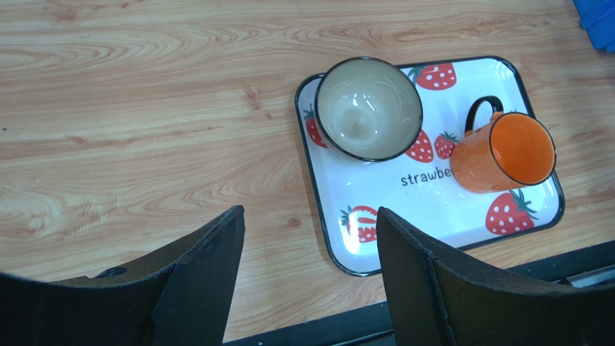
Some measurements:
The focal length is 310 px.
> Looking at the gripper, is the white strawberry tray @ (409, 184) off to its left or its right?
Right.
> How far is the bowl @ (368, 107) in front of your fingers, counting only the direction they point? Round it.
About 25 centimeters.
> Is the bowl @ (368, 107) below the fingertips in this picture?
No.
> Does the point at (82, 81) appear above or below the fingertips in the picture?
Above.
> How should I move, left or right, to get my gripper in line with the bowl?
Right.
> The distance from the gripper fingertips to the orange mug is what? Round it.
About 29 centimeters.
